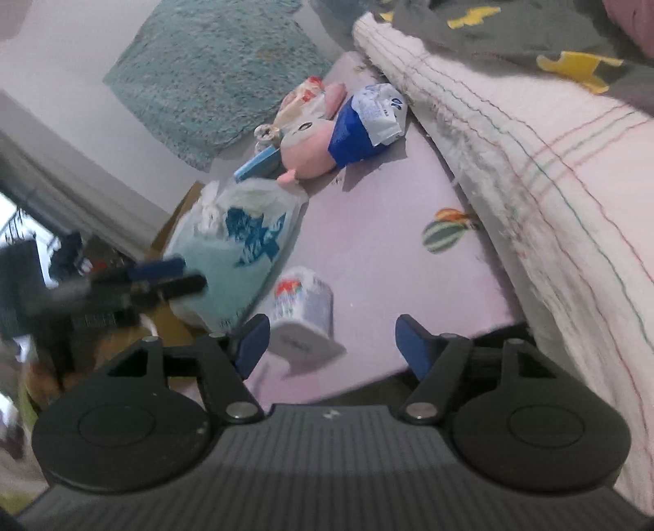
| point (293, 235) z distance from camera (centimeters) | 39 |
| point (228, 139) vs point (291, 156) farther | point (228, 139) |
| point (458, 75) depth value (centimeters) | 23 |
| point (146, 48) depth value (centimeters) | 139 |
